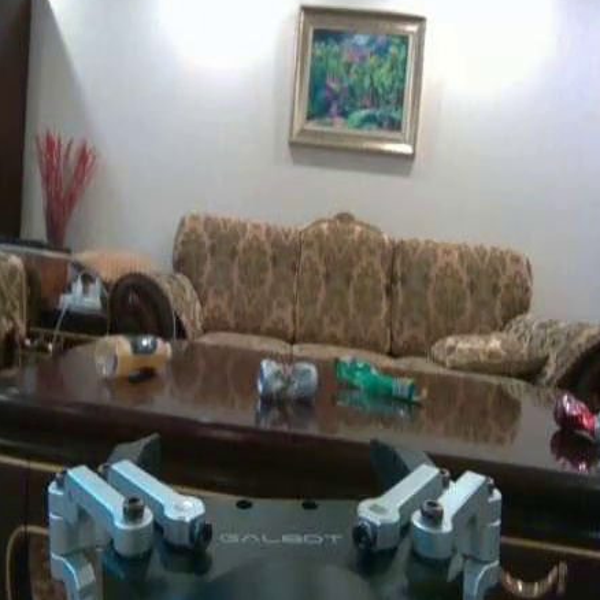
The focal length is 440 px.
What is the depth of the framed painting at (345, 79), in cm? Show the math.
True size ≈ 78.0 cm
Edge pixels: (295, 75), (419, 86)
Apparent size = √((419 − 295)² + (86 − 75)²) = 124 px
Distance from the camera = focal length × true size ÷ apparent size = 440 × 78.0 ÷ 124 = 276.8 cm
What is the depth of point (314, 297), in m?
2.550
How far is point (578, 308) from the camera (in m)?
2.698
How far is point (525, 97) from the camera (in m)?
2.737
